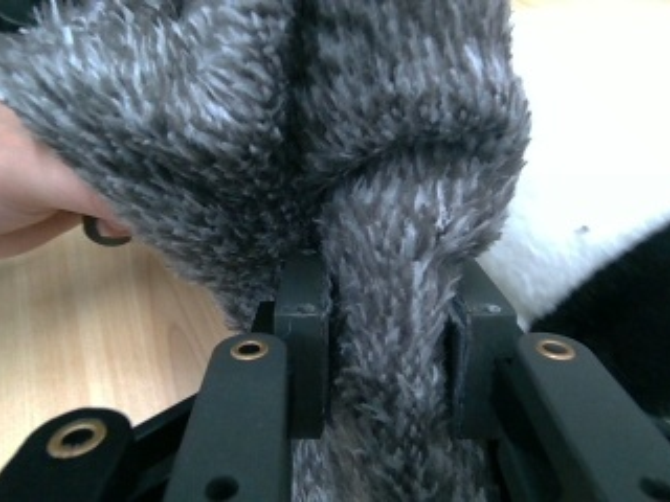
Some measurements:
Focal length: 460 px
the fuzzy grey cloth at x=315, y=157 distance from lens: 8.3 centimeters
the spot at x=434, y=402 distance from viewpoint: 7.5 centimeters
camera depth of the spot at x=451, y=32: 6.9 centimeters
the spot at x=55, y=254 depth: 26.6 centimeters
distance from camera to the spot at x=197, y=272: 10.4 centimeters
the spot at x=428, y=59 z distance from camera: 7.0 centimeters
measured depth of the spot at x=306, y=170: 8.6 centimeters
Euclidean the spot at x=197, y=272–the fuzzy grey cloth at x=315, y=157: 4.1 centimeters
